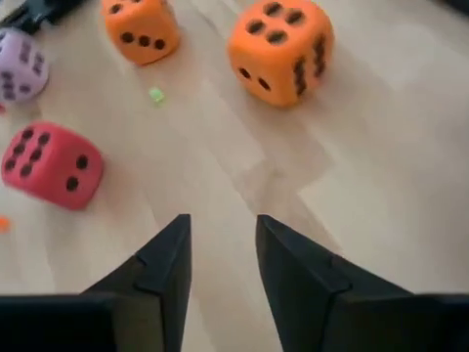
If I want to set a napkin beside the orange die at pixel column 280, row 43 on the side facing the red die at pixel column 53, row 165, which side of the orange die at pixel column 280, row 43 is that in the image, left or right?
(A) right
(B) left
B
Suppose the red die at pixel column 53, row 165 gets towed away from the orange die at pixel column 280, row 43. Which side of the red die at pixel column 53, row 165 is at the back, left or right?
(A) right
(B) left
A
